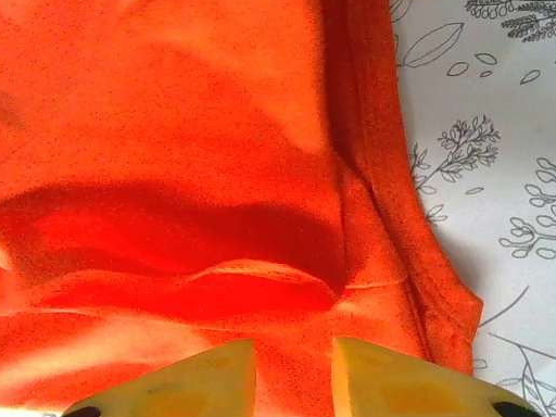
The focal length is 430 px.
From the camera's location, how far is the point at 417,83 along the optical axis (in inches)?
5.42

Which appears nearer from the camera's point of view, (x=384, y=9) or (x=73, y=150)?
(x=384, y=9)

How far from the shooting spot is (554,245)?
0.447ft

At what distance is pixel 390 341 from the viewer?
151mm

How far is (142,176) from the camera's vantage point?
6.12 inches

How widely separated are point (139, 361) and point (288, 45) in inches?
6.12

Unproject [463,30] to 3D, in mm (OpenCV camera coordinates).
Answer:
(58, -56, 130)

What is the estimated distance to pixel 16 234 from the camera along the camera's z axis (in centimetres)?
16.2

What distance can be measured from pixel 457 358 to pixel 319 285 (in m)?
0.06

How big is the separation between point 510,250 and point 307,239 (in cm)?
6.9

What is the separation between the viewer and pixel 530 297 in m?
0.14

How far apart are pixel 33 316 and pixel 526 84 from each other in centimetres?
23.2

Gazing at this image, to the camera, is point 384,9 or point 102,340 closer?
point 384,9

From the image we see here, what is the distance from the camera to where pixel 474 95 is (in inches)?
5.24

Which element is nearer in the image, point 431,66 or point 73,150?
point 431,66

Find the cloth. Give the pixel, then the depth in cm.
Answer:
(155, 155), 15.2 cm

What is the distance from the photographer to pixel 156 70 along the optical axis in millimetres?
140

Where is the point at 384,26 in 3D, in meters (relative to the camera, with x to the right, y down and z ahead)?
(0.035, -0.059, 0.135)
